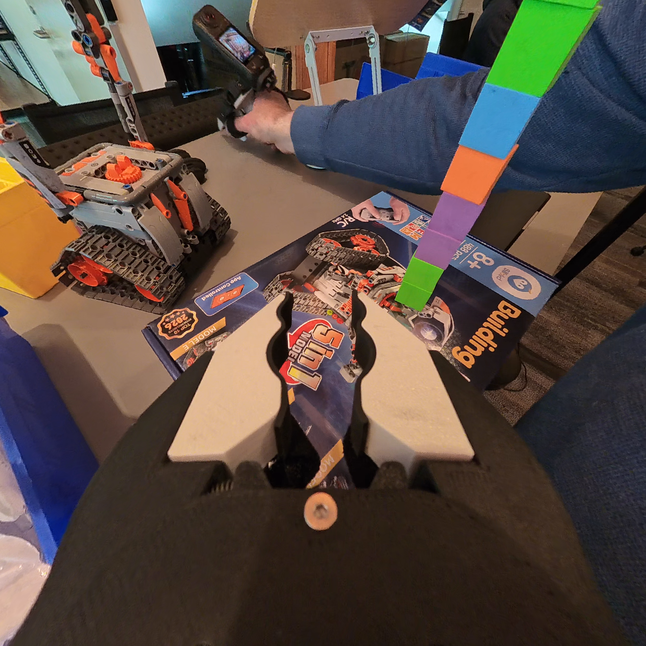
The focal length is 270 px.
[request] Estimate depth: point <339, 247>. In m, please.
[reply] 0.28 meters.
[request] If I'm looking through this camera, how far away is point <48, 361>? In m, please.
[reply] 0.26 meters.
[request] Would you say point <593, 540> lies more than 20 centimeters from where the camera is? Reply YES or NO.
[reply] NO.
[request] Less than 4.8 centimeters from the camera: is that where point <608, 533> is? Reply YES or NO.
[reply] NO.
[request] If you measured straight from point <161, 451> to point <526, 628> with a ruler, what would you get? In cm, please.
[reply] 7 centimeters.
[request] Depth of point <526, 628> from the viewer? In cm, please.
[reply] 4 centimeters.
